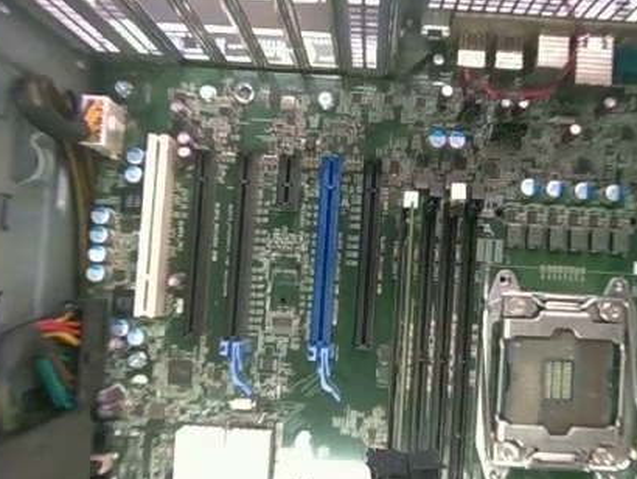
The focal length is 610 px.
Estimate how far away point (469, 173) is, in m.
0.301
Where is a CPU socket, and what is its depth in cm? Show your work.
Pixel: (556, 380)
Endpoints: (558, 469), (563, 295)
Span in pixels = √((563 - 558)² + (469 - 295)²) = 174 px
Actual span ≈ 8.3 cm
Distance from the camera = focal length × actual span / span in pixels = 610 × 8.3 / 174 = 29.1 cm
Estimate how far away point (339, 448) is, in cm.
29.3
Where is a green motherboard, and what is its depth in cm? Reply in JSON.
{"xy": [350, 220], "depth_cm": 29.9}
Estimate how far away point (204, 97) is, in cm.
30.2
